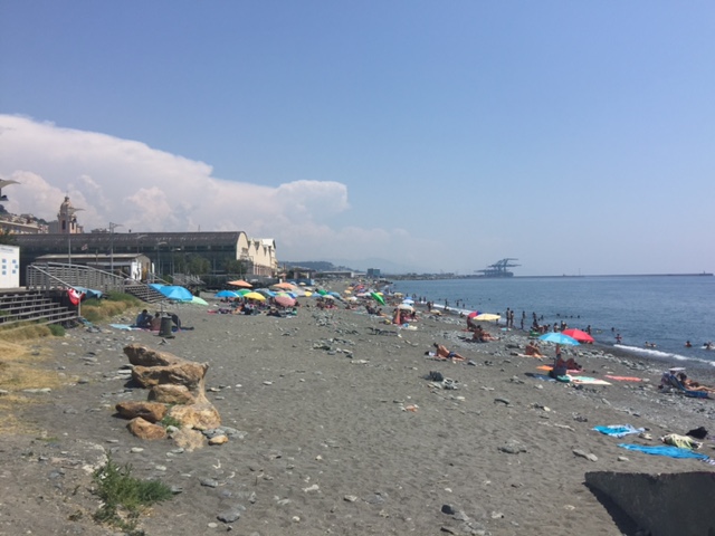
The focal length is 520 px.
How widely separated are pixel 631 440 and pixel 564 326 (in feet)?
101

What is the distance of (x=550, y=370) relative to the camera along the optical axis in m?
22.1

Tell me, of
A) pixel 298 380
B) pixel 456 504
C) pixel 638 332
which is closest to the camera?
pixel 456 504

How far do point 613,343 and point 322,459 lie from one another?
38602mm

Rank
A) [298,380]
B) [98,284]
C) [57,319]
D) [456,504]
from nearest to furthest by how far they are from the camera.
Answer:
1. [456,504]
2. [298,380]
3. [57,319]
4. [98,284]

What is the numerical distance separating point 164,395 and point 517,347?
25494 millimetres

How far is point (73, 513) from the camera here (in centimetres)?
511

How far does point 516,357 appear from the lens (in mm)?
27078

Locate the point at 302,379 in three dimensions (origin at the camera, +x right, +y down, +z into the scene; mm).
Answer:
(-1610, 3237, 15203)

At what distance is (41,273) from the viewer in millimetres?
22094

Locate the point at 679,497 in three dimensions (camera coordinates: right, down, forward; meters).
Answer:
(3.94, 2.80, 6.38)

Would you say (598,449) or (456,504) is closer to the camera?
(456,504)

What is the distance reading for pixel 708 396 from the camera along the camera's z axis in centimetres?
2030

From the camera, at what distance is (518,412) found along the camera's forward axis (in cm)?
1373

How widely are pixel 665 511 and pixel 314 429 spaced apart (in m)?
6.01

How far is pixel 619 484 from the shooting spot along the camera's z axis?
7.69 metres

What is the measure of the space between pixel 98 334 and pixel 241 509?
15.5m

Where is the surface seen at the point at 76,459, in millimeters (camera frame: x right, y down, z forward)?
(-3593, 2450, 6676)

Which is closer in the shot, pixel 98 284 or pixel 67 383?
pixel 67 383

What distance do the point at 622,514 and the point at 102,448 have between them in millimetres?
7424

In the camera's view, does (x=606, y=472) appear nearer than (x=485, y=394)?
Yes

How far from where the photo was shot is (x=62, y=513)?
5.05 meters

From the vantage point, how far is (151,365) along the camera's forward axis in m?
12.3
